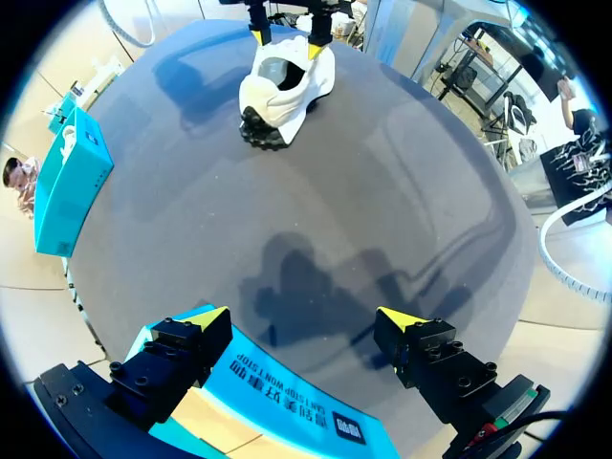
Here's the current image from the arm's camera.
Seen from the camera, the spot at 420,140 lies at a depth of 31.0cm.
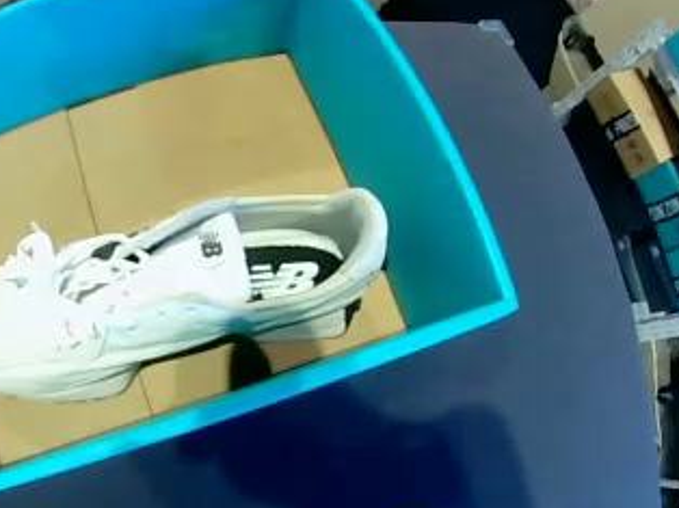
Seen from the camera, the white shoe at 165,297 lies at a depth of 21.6cm.
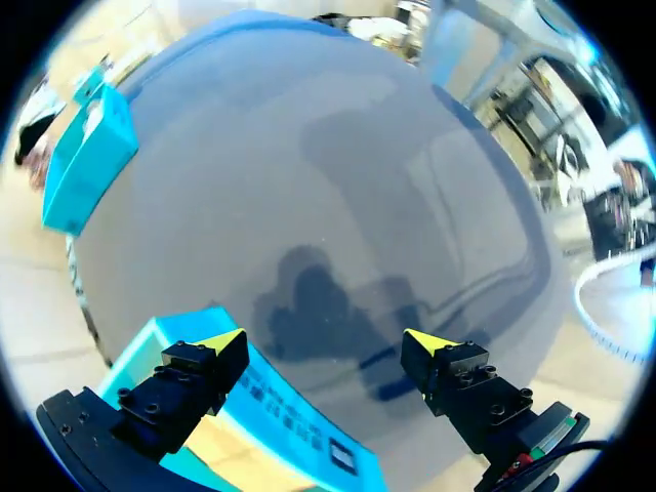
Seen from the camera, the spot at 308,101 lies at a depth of 32.8cm.
